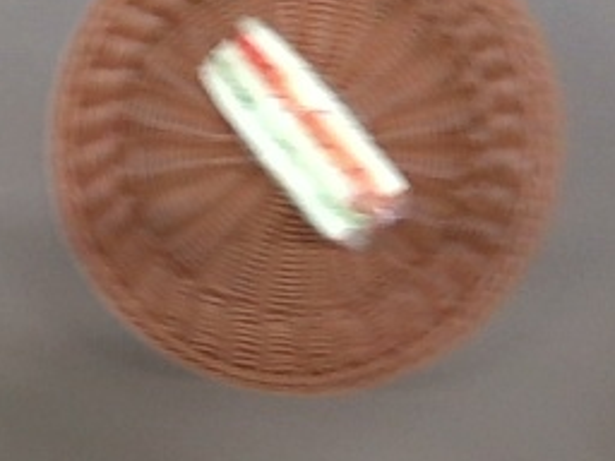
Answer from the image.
Find the basket and give the pixel. Answer "n/a" if you can't see it.
(176, 310)
Find the sandwich. Give the pixel, then the depth in millimetres. Answer "n/a" if you can't see it.
(306, 130), 501 mm
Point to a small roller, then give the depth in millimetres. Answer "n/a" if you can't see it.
n/a
